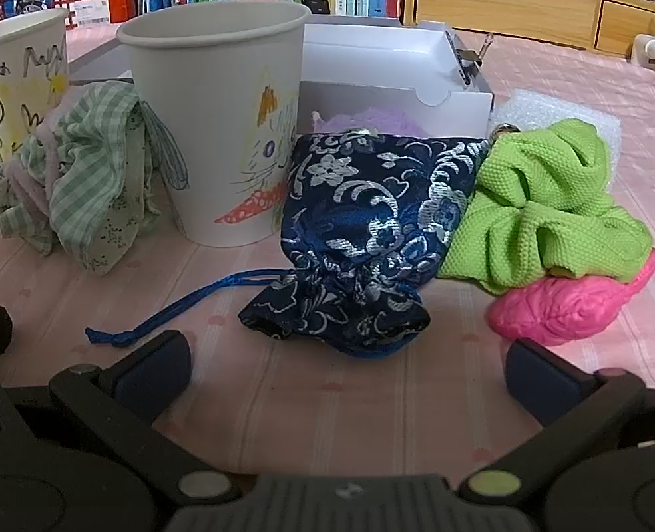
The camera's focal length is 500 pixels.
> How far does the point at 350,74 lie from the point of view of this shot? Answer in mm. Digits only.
379
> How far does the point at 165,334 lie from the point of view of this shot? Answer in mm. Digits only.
125
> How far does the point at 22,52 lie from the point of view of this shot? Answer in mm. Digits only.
192
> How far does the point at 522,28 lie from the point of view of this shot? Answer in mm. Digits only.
530
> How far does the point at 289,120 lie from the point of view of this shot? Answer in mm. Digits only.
182
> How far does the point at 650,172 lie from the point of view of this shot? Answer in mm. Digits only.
260
